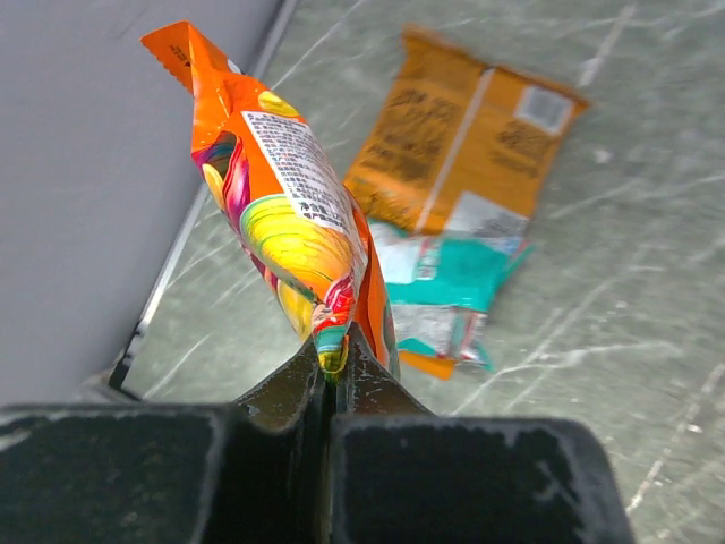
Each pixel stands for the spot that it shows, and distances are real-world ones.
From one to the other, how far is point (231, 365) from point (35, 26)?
1.054ft

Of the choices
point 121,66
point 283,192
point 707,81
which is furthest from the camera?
point 707,81

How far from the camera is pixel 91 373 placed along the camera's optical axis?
0.48 metres

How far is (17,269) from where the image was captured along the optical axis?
32.9 centimetres

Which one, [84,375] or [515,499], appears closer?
[515,499]

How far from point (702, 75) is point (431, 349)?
1.097 ft

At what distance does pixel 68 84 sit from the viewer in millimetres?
293

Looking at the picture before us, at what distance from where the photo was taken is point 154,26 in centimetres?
33.4

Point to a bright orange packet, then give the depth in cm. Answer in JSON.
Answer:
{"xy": [284, 215], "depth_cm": 13.3}

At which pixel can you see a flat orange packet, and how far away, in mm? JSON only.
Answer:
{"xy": [459, 147], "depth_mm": 378}

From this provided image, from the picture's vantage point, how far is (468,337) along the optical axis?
1.165ft

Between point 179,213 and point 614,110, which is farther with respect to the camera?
point 179,213

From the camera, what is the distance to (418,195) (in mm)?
403

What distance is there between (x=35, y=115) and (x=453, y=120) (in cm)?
30.2

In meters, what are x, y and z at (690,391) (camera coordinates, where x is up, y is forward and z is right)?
(-0.105, 0.395, 0.297)

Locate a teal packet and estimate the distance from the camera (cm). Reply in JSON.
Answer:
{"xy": [448, 282], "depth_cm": 35.5}

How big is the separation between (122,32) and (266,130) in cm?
25.4

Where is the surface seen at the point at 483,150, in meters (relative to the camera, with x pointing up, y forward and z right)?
(0.105, 0.373, 0.103)

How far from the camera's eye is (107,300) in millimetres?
444

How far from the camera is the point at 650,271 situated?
395 mm
